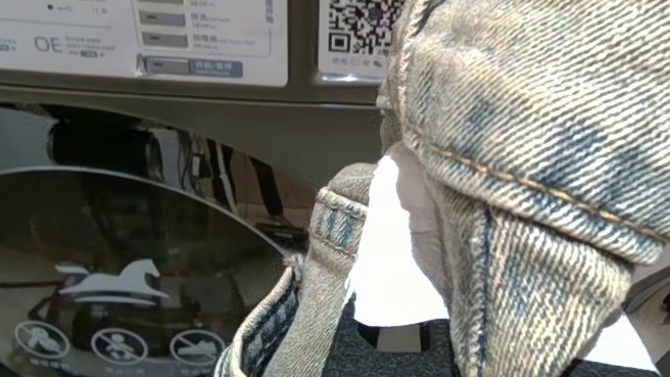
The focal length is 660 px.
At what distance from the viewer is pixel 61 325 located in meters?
0.664

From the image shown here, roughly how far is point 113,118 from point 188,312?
0.745 ft

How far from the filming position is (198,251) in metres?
0.592

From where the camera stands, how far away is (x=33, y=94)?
1.555 ft

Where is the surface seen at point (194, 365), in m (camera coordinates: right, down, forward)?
(-0.139, 0.177, 0.690)

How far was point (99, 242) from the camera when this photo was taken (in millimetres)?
595

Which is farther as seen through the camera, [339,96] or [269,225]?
[269,225]

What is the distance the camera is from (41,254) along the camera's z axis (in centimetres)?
60.8

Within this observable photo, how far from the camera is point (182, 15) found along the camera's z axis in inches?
16.74

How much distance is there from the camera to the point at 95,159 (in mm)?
525

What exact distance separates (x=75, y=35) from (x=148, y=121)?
0.261ft

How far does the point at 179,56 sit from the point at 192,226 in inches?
6.86

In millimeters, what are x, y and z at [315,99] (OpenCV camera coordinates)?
(-13, -63, 468)

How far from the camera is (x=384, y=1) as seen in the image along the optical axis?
0.419 metres

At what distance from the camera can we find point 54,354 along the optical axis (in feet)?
2.271

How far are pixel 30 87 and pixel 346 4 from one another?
22.5 cm

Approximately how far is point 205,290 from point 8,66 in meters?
0.260

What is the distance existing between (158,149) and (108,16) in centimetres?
11.5

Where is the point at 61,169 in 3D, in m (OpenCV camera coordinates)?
(-0.210, -0.016, 0.536)
